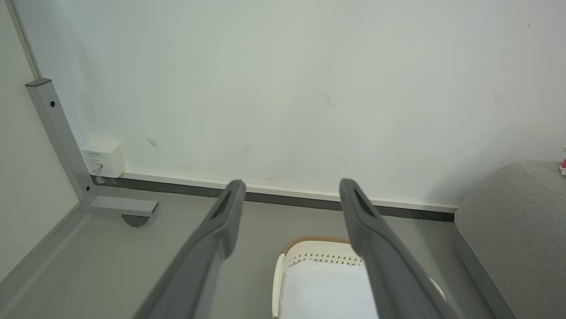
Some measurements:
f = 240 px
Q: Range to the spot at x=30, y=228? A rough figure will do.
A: 46 cm, roughly.
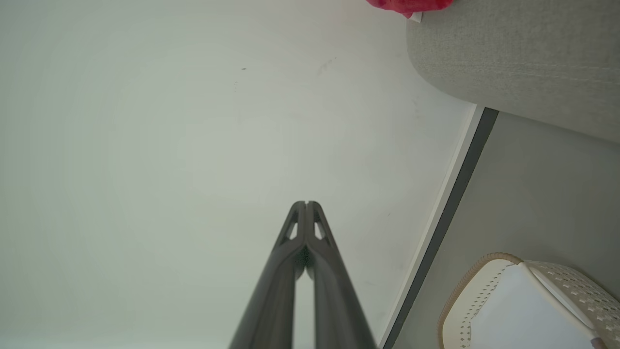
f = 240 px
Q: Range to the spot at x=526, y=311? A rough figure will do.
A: 38 cm, roughly.
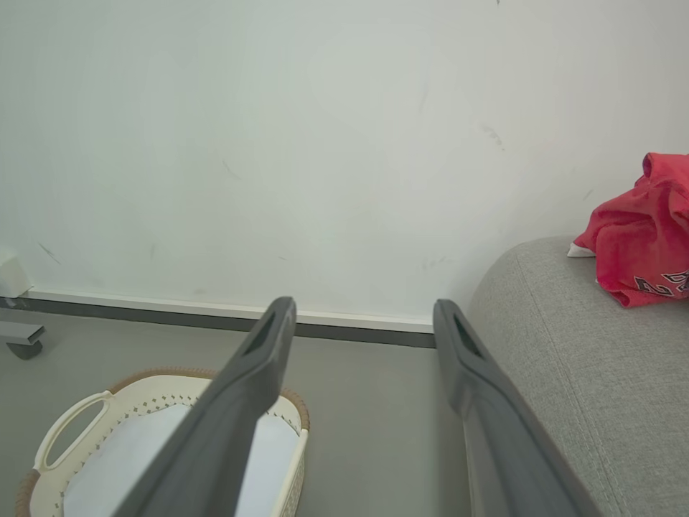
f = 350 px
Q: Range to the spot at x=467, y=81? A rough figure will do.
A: 49 cm, roughly.
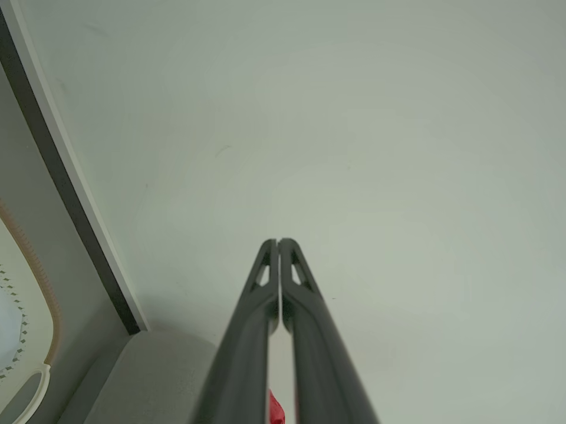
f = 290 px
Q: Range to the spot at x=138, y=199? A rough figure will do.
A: 61 cm, roughly.
